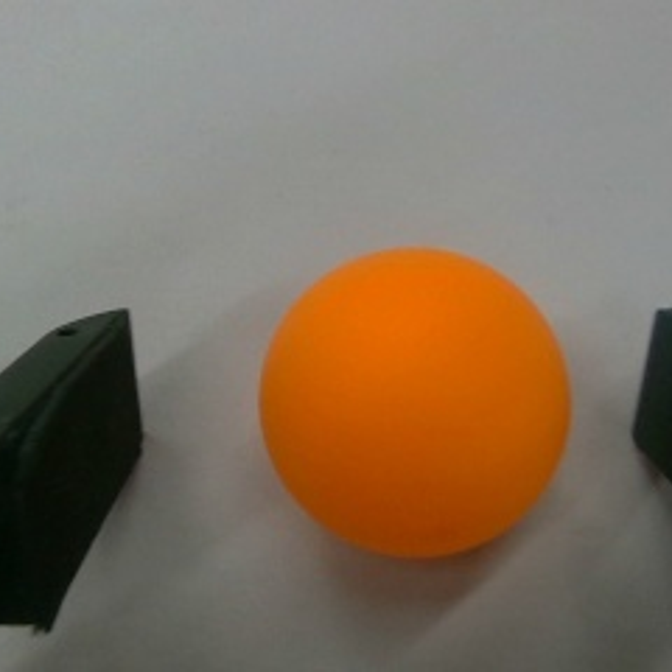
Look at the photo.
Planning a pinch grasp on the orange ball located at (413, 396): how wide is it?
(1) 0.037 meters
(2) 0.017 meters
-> (1)
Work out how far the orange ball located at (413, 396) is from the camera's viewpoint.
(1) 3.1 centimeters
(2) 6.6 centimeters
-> (2)
